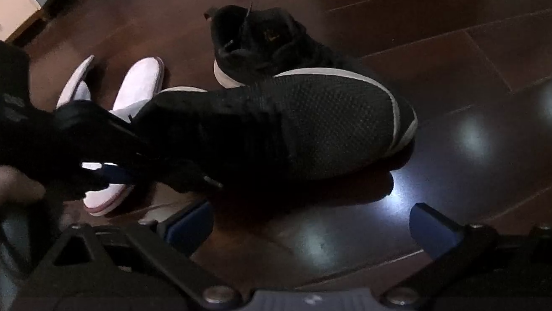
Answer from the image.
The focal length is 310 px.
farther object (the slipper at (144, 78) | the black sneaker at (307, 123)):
the slipper
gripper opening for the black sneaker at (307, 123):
8.7 cm
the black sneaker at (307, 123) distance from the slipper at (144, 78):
31.8 cm
